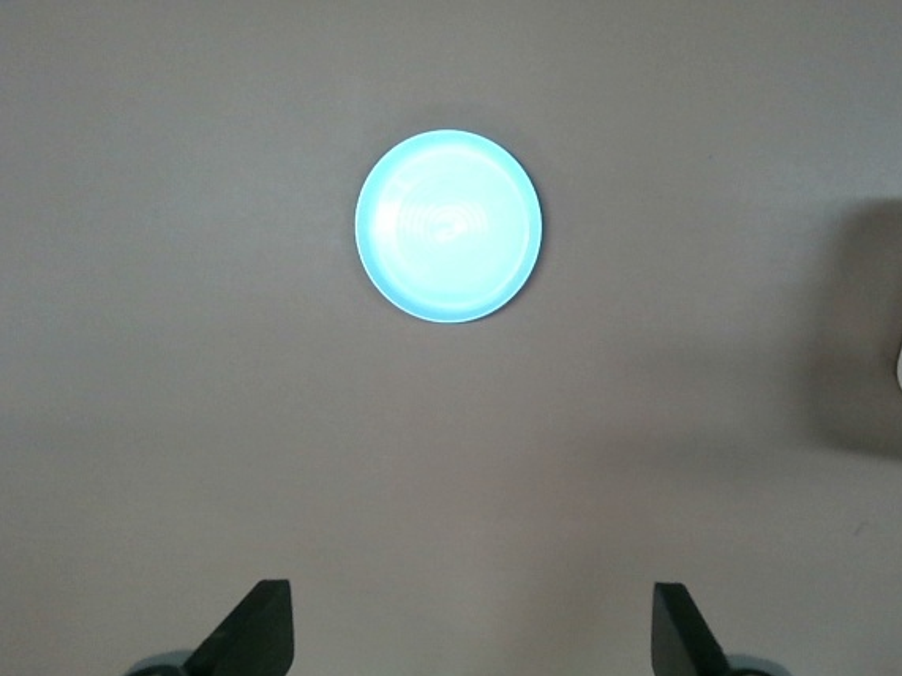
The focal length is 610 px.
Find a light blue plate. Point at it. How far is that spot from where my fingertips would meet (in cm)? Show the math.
Where the fingertips would meet: at (472, 617), depth ~ 16.4 cm
Light blue plate: at (447, 217), depth ~ 60.8 cm
Forward = object depth - fingertip depth = 60.8 - 16.4 = 44.4 cm
Right of the fingertips ~ -5.2 cm
Down from the fingertips ~ -23.0 cm
Distance = sqrt(forward**2 + right**2 + down**2) = sqrt(44.4**2 + (-5.2)**2 + (-23.0)**2) = 50.3 cm
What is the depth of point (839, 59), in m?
0.569
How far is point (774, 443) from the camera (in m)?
0.639
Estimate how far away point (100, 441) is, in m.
0.684
